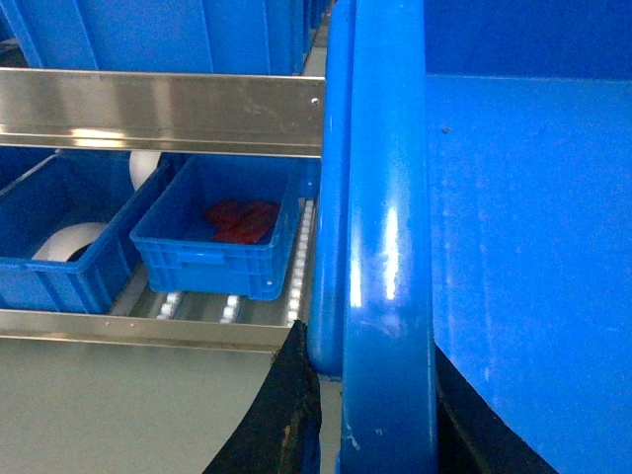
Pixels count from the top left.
> How far from the camera would you say the small blue box at (218,232) is? Tell me briefly.
I'd say 39.9 inches.
> Is pixel (502,39) located more distant from the camera compared to pixel (426,447)? (Y/N)
Y
> Quick one: depth of pixel (504,374)? Tell me briefly.
Its depth is about 8.4 inches.
> Looking at this photo, what's the depth of pixel (323,341)? Tell me briefly.
3.1 inches or so.
> what depth is pixel (543,248) at
Tell me briefly.
Its depth is about 9.4 inches.
> Under 18 inches from the camera, pixel (4,284)? (Y/N)
N
> what is distance of pixel (178,31) to the camera
Tell me briefly.
The camera is 16.8 inches from pixel (178,31).
